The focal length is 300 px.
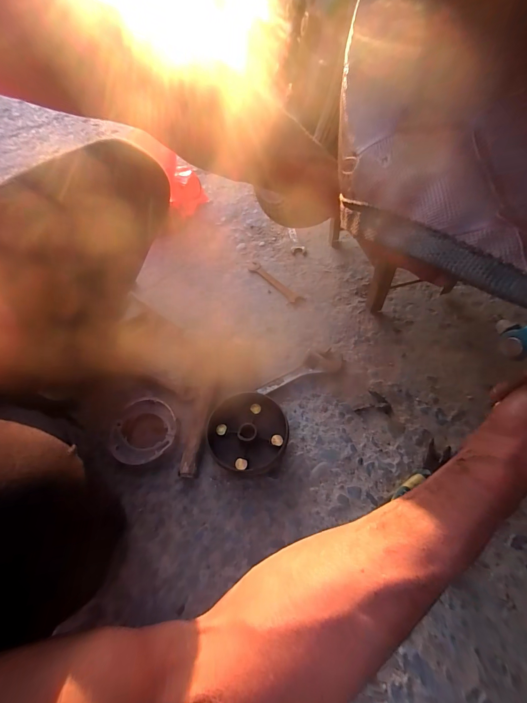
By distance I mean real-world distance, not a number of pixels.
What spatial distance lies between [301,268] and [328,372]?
1.071ft

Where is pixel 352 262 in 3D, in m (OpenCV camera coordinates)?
(0.235, -0.237, 0.790)

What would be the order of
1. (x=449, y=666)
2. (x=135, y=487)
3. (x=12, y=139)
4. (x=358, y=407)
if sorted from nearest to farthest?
(x=449, y=666), (x=135, y=487), (x=358, y=407), (x=12, y=139)

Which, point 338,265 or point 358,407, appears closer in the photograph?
point 358,407

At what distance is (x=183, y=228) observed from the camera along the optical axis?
0.921m

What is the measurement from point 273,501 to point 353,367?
30.4 centimetres

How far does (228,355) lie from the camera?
0.641m

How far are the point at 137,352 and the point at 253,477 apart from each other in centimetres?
35.4

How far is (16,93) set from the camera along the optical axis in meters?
0.218

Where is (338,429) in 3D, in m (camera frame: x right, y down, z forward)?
(0.138, 0.143, 0.549)

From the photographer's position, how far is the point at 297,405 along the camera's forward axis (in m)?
0.574

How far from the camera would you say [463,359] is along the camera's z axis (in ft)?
2.001

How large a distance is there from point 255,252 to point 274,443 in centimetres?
55.6

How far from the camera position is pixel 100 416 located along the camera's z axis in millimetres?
554

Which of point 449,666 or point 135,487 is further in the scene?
point 135,487

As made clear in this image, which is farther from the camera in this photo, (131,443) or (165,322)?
(165,322)

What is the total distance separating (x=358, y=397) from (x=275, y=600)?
0.431 m

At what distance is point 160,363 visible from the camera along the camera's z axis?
2.056ft

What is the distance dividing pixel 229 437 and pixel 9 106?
7.217 feet

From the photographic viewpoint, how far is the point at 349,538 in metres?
0.215

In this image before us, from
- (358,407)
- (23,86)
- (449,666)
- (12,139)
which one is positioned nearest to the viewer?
(23,86)

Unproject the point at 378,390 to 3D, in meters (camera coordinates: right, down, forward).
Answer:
(0.225, 0.076, 0.585)

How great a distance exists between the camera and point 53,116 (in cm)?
151.2
